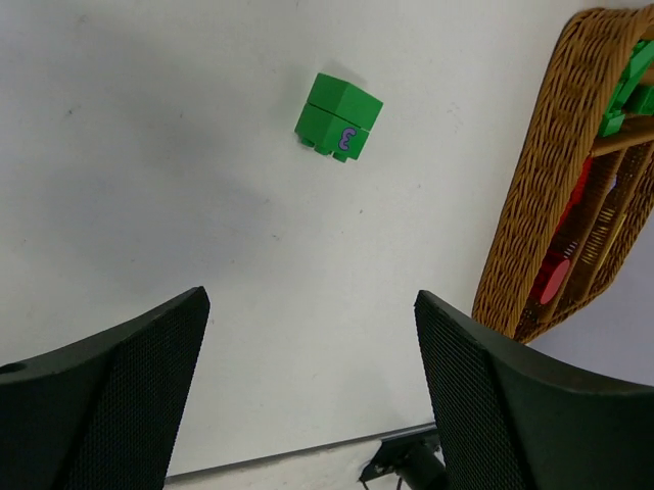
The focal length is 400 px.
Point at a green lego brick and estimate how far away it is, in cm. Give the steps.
Position in the image: (332, 94)
Opposite edges: (312, 85), (377, 116)
Span in pixels = √((377 - 312)² + (116 - 85)²) = 72 px
True span ≈ 4.3 cm
Distance from the camera = focal length × true span / span in pixels = 400 × 4.3 / 72 = 23.9 cm
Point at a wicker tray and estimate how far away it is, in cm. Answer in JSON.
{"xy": [591, 55], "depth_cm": 33.9}
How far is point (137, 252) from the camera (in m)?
0.231
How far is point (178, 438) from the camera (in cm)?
32.7
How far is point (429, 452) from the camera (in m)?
0.602
